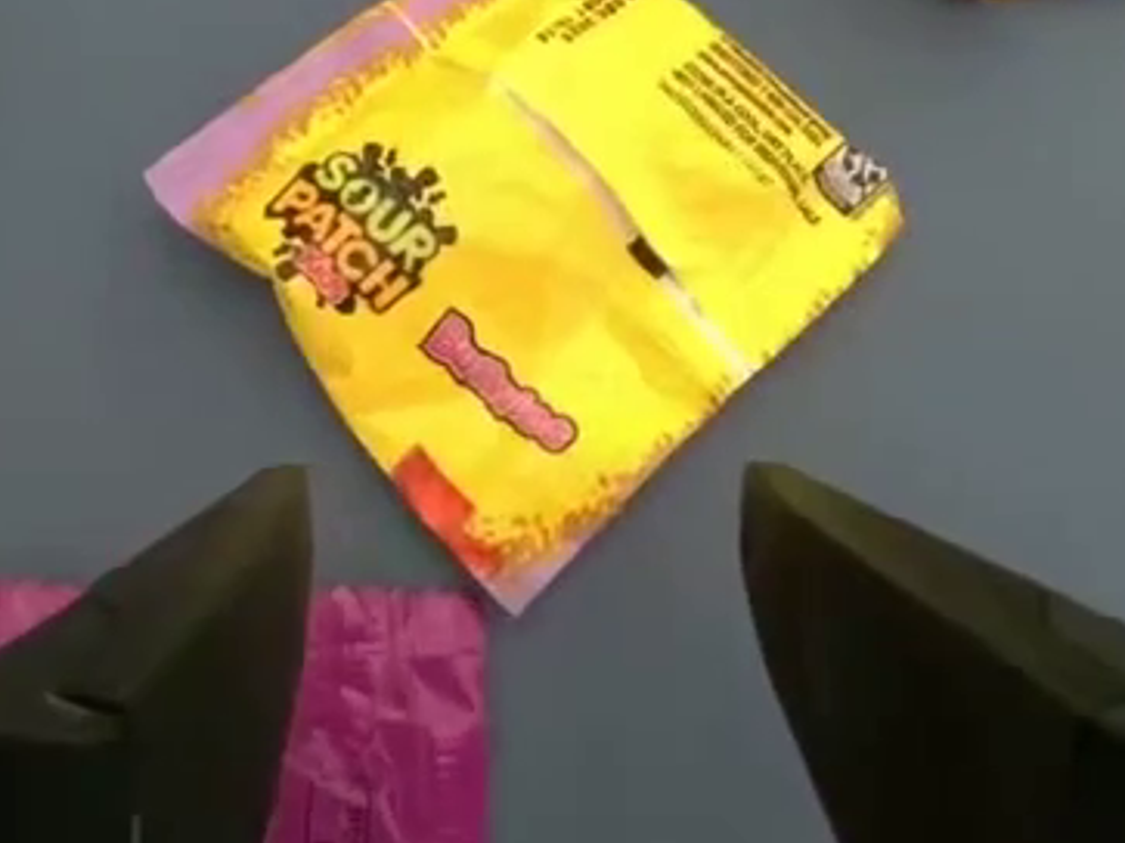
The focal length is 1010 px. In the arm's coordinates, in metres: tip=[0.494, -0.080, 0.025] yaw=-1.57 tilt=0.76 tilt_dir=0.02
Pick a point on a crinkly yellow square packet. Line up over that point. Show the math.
Crinkly yellow square packet: at (528, 233)
Spot straight below the gripper: (519, 544)
Offset right in the picture ≈ 0.002 m
Offset up in the picture ≈ 0.040 m
Picture right, in the arm's axes = (cos(yaw), sin(yaw)) = (cos(-1.57), sin(-1.57)) = (0.001, -1.000)
Picture up, in the arm's axes = (-sin(yaw), cos(yaw)) = (1.000, 0.001)
Move = offset right × picture right + offset up × picture up = 0.002 × (0.001, -1.000) + 0.040 × (1.000, 0.001) = (0.040, -0.002) m
Goal = tip + move = (0.494, -0.080) + (0.040, -0.002) = (0.534, -0.082) m
Length of the move = √(0.040² + (-0.002)²) = 0.040 m
Lined up before the move (within 0.02 m)? 0.040 ≥ 0.02, so no
